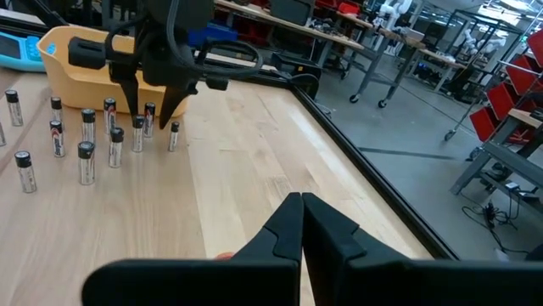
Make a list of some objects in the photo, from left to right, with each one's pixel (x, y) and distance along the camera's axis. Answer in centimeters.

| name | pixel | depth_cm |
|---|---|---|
| silver and black battery | [13, 104] | 31.8 |
| silver and black battery | [23, 159] | 24.0 |
| silver and black battery | [56, 127] | 28.7 |
| silver and black battery | [56, 104] | 31.9 |
| silver and black battery | [86, 150] | 26.5 |
| silver and black battery | [88, 115] | 31.0 |
| silver and black battery | [109, 104] | 34.4 |
| silver and black battery | [116, 134] | 29.9 |
| wooden workbench | [243, 149] | 43.6 |
| red plastic bin | [484, 122] | 285.7 |
| red plastic bin | [503, 97] | 277.8 |
| red plastic bin | [522, 81] | 265.5 |

